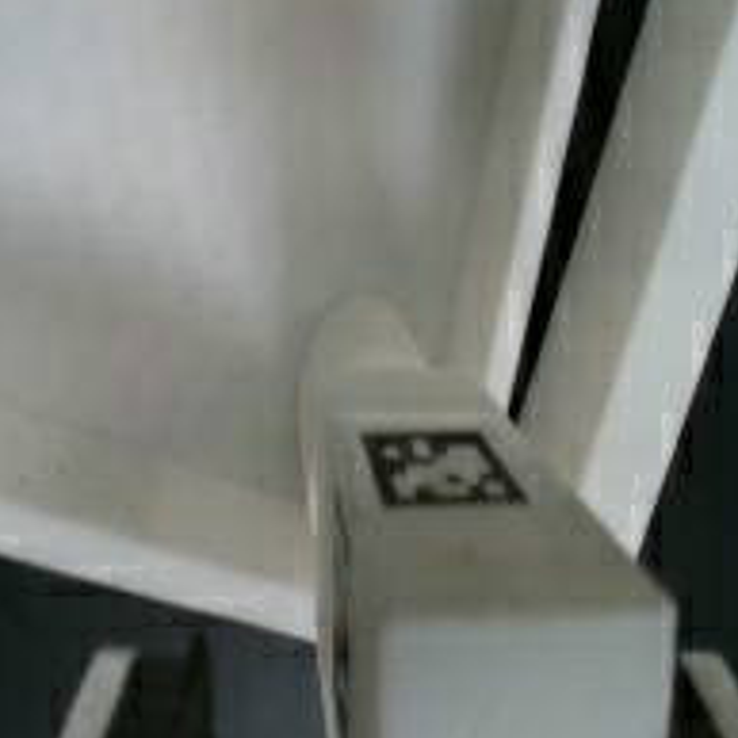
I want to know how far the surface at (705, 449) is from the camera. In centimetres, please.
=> 18.5 centimetres.
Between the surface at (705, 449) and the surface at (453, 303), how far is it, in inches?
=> 3.5 inches.
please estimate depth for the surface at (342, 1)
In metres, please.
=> 0.136 metres.
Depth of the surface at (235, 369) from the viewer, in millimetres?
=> 147 millimetres.
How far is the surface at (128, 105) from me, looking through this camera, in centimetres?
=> 13.1 centimetres.
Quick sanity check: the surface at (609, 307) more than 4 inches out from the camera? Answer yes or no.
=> Yes.
